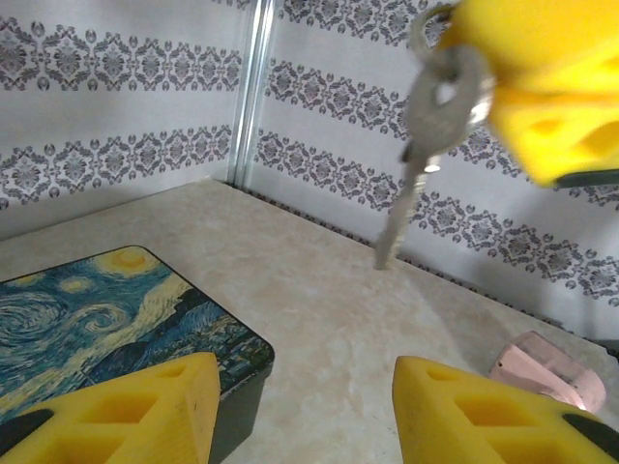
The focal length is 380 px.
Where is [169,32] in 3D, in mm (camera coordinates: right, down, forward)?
(-192, -292, 542)

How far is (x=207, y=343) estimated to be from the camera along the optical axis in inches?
10.31

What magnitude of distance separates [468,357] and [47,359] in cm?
41.7

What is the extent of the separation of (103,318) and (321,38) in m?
0.58

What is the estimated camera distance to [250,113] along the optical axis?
2.439 ft

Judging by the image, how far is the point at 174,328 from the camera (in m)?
0.27

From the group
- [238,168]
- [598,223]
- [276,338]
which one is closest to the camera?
[276,338]

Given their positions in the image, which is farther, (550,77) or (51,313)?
(51,313)

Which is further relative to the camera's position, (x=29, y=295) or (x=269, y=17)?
(x=269, y=17)

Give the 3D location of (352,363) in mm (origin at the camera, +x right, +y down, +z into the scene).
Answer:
(51, 134, 395)

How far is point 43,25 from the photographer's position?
406mm

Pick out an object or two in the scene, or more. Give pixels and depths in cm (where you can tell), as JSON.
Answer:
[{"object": "silvery key", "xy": [426, 126]}, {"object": "tin", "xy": [97, 309], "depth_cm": 26.5}]

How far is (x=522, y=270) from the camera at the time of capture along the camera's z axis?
60.7 centimetres

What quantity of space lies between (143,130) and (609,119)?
608 millimetres

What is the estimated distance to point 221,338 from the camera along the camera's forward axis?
269mm

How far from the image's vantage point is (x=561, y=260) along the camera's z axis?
577 mm

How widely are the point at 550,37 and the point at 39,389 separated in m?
0.26

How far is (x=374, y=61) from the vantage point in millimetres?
617
